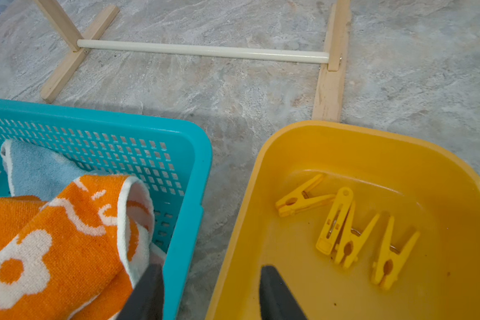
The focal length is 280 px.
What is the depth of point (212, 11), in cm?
49.8
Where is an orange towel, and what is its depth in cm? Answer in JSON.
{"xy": [62, 256], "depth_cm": 21.1}
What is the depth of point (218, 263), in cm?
26.9
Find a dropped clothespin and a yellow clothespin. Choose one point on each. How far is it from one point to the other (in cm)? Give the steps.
Dropped clothespin: pixel (342, 207), depth ≈ 24.7 cm
Yellow clothespin: pixel (387, 268), depth ≈ 23.1 cm
Offset in the image plane ≈ 5.2 cm
Depth offset = 24.7 − 23.1 = 1.6 cm
Total distance = √(offset in the image plane² + depth offset²) = √(5.2² + 1.6²) = 5.4 cm
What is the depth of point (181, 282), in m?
0.17
